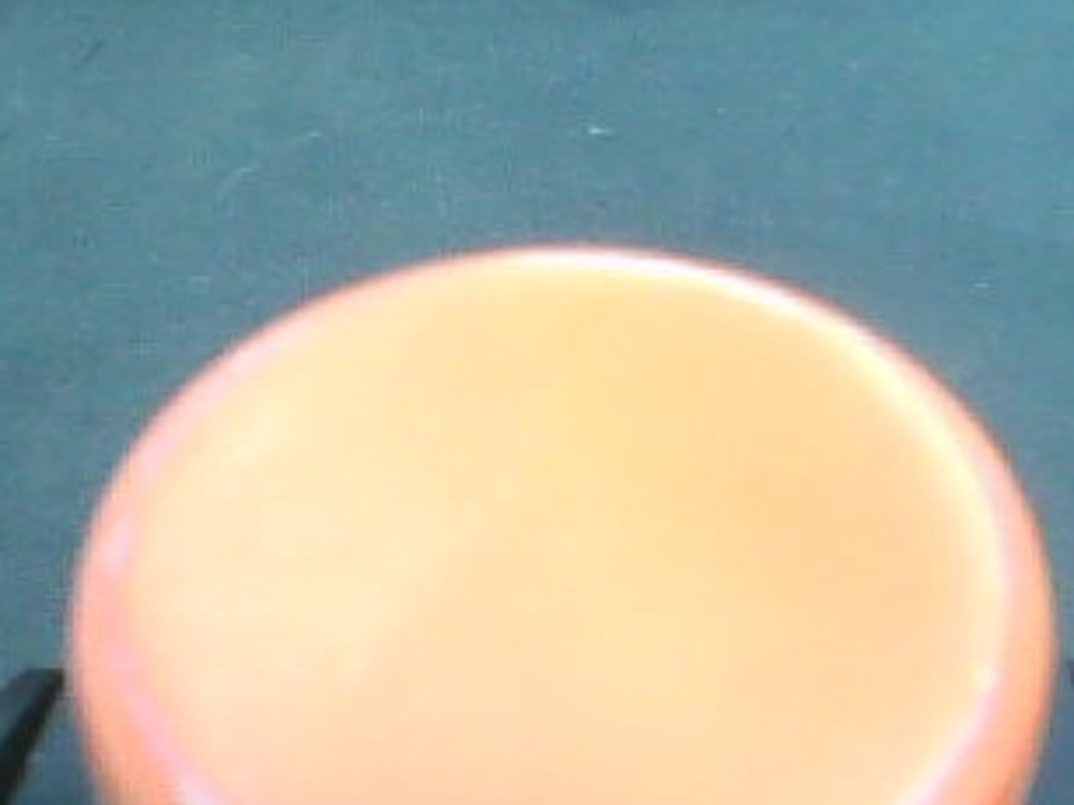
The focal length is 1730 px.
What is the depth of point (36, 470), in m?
0.560
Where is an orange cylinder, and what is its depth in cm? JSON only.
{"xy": [564, 614], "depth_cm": 8.7}
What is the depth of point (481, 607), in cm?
8.7
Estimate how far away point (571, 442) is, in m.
0.096
